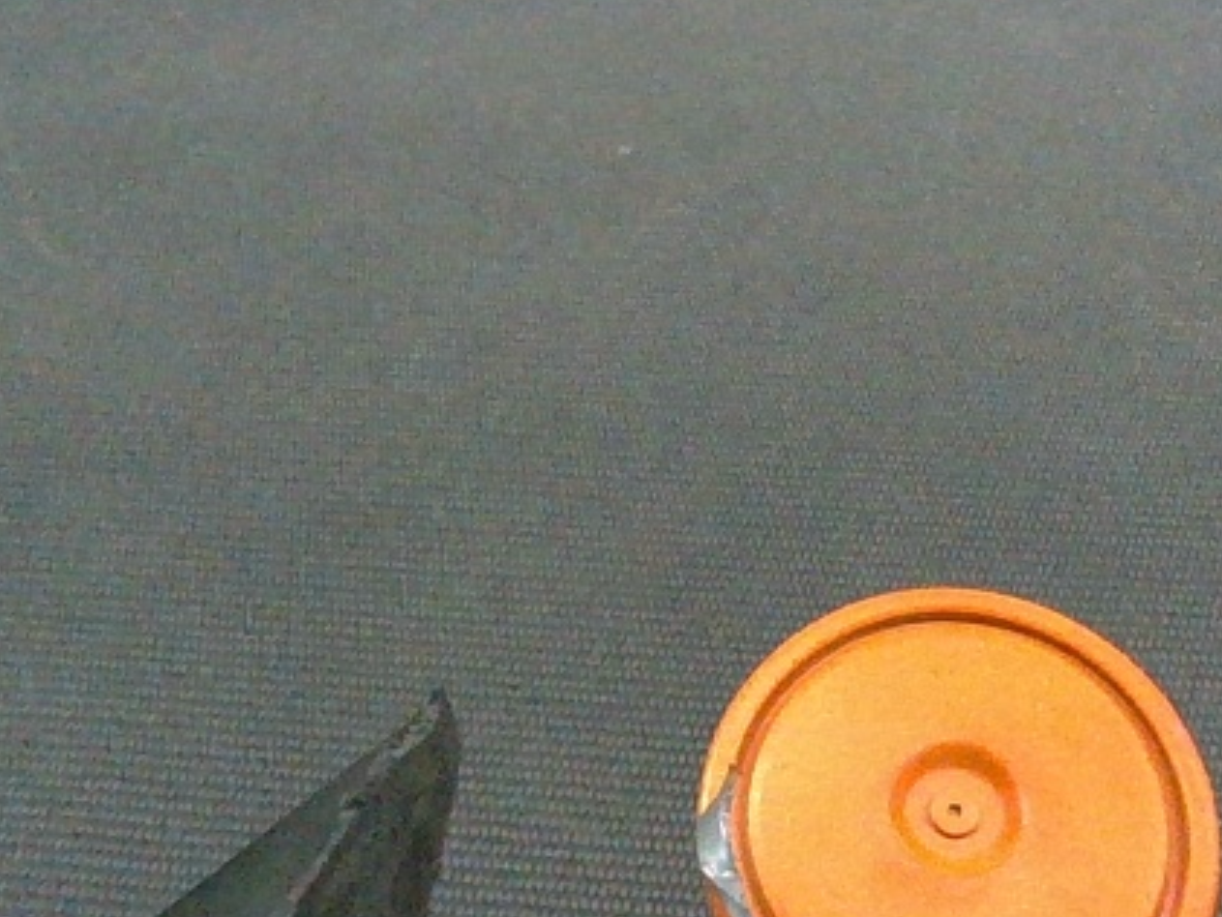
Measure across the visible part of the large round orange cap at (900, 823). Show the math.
True span ≈ 4.1 cm
Opposite edges: (736, 847), (1205, 779)
Span in the image = √((1205 − 736)² + (847 − 779)²) = 474 px
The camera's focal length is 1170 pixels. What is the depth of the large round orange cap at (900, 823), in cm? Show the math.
Distance = focal length × true span ÷ span in the image = 1170 × 4.1 ÷ 474 = 10.1 cm
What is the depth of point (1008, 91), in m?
0.331
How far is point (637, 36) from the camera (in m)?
0.354
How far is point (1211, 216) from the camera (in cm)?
29.0
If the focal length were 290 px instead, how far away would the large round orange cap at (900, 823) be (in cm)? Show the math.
Distance = focal length × true span ÷ span in the image = 290 × 4.1 ÷ 474 = 2.5 cm
